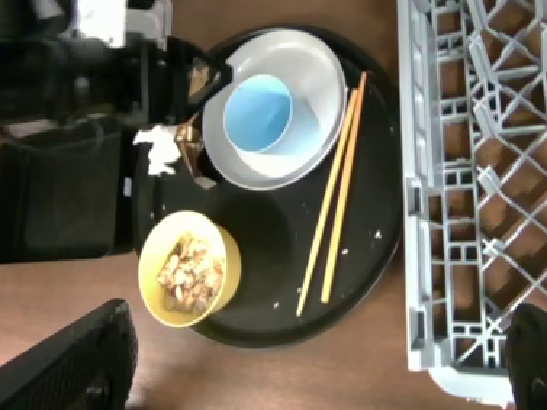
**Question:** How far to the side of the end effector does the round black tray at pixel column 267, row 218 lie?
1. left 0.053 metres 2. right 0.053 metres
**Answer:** 1.

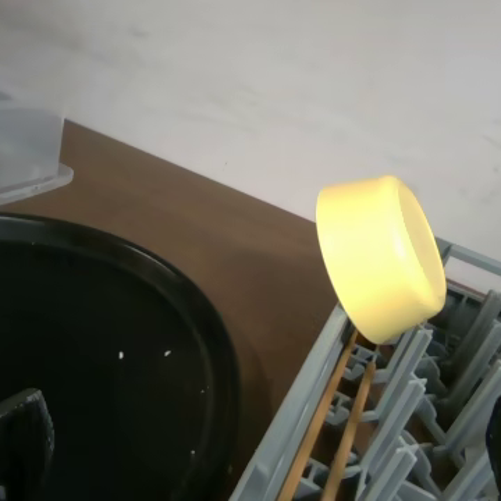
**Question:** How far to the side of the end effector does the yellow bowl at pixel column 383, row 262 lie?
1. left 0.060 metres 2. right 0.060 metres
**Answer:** 2.

